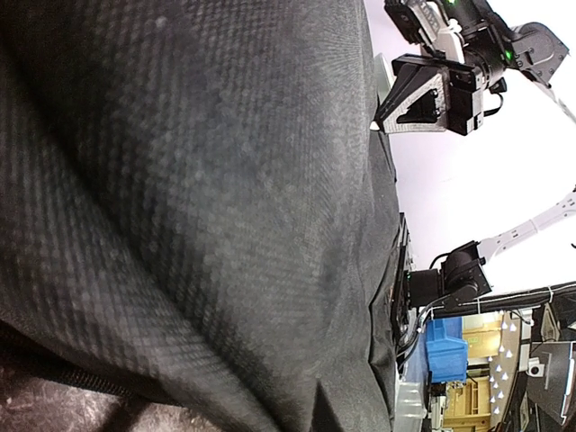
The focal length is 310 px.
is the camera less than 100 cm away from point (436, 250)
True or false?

true

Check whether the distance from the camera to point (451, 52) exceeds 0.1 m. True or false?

true

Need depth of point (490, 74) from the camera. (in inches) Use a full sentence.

Measured from the camera, point (490, 74) is 10.2 in away.

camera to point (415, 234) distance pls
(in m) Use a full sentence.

Point (415, 234) has a depth from the camera of 0.686 m.

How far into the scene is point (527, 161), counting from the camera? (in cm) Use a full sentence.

Point (527, 161) is at a depth of 48.8 cm.

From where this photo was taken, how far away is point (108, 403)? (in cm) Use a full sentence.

From the viewpoint of this photo, point (108, 403) is 7.7 cm away.

